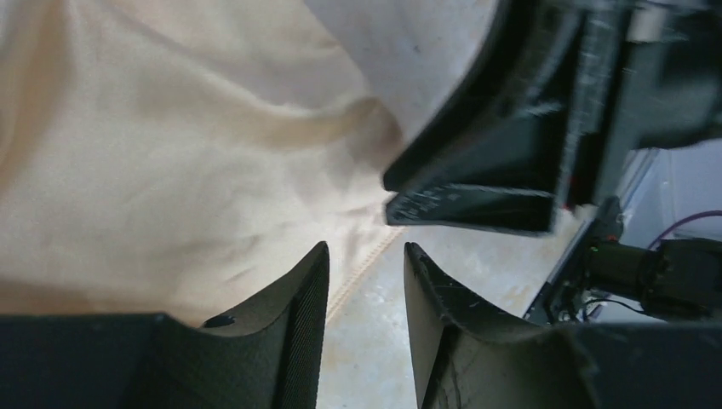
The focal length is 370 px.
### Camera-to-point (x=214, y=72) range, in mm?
177

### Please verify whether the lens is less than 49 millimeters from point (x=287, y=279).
no

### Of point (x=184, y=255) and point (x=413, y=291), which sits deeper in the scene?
point (x=184, y=255)

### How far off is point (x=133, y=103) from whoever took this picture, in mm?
159

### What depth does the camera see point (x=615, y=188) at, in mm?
156

